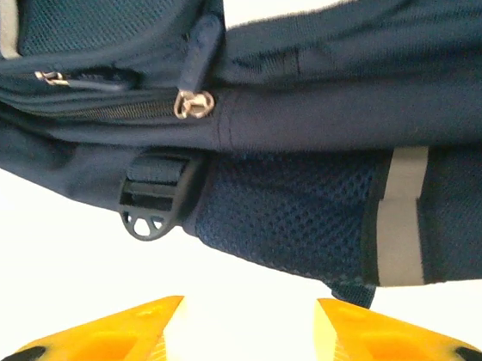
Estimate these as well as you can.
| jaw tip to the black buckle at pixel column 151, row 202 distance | 64 mm |
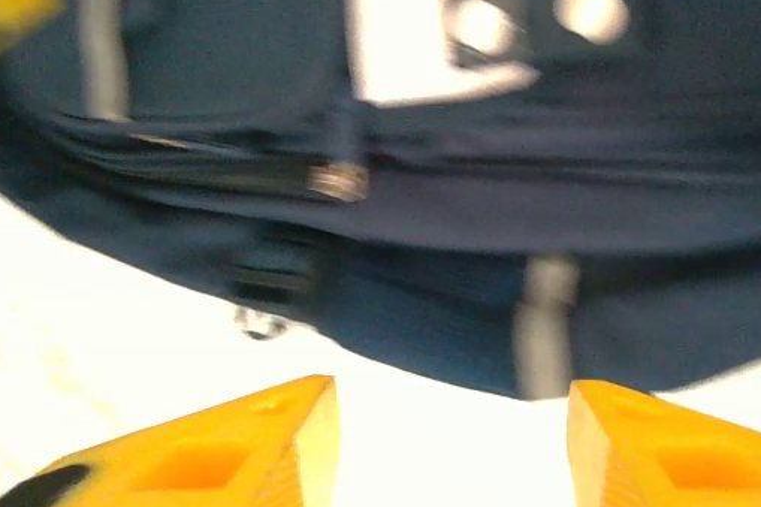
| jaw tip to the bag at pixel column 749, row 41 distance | 121 mm |
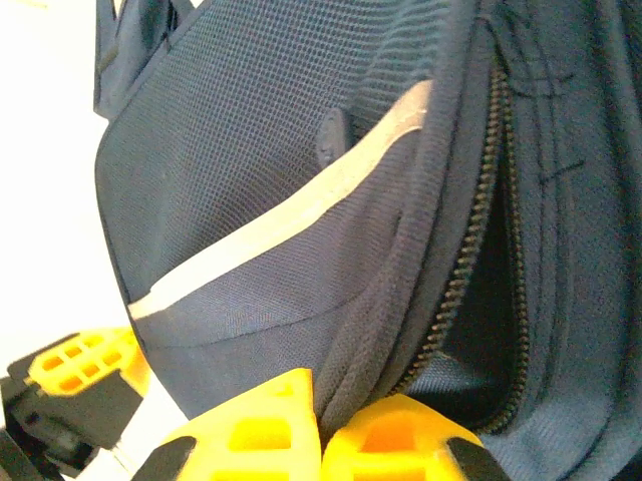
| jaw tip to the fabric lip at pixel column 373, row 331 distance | 30 mm |
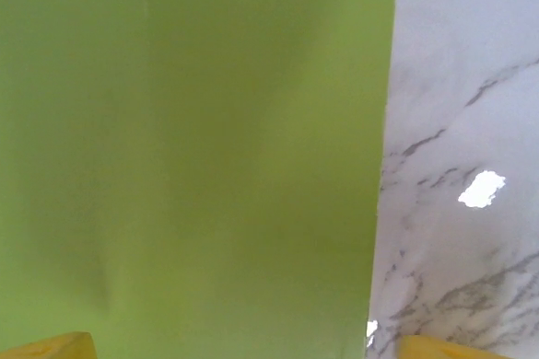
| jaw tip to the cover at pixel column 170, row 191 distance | 46 mm |
